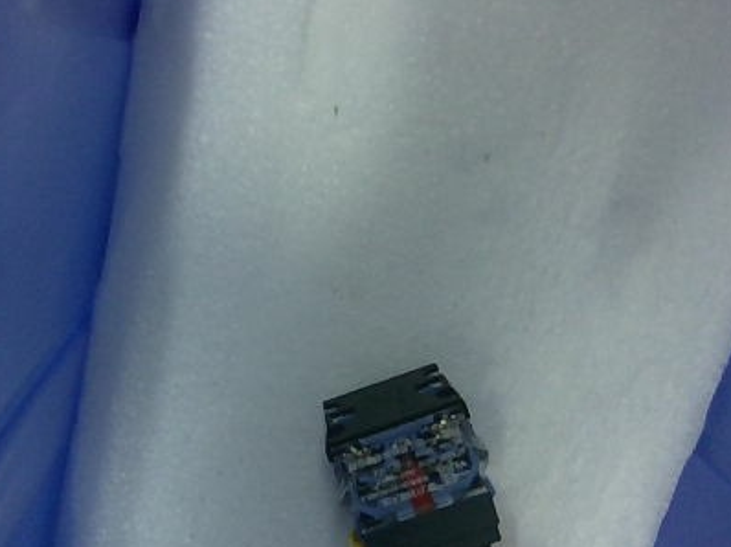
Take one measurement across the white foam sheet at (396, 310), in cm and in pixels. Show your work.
True span ≈ 16.7 cm
Endpoints: (106, 265), (723, 361)
Apparent span = √((723 - 106)² + (361 - 265)²) = 624 px
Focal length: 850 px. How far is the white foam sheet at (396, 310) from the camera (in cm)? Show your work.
Depth = focal length · true span / apparent span = 850 · 16.7 / 624 = 22.7 cm
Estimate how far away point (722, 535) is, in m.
0.218
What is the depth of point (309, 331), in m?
0.225
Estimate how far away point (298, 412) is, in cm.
23.1
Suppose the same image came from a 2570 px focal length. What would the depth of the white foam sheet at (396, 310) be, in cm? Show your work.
Depth = focal length · true span / apparent span = 2570 · 16.7 / 624 = 68.8 cm
